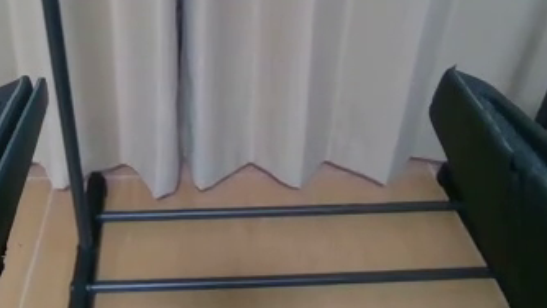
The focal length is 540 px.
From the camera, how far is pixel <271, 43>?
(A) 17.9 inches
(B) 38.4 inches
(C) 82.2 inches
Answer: B
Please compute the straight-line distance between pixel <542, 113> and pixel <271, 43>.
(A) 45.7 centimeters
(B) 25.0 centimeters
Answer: A
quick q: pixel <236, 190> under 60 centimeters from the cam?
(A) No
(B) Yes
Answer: A
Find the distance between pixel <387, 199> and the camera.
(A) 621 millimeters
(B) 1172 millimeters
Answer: B
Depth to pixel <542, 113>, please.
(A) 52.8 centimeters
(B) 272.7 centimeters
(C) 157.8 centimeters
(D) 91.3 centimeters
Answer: D
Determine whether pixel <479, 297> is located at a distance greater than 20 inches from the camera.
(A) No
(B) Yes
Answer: B
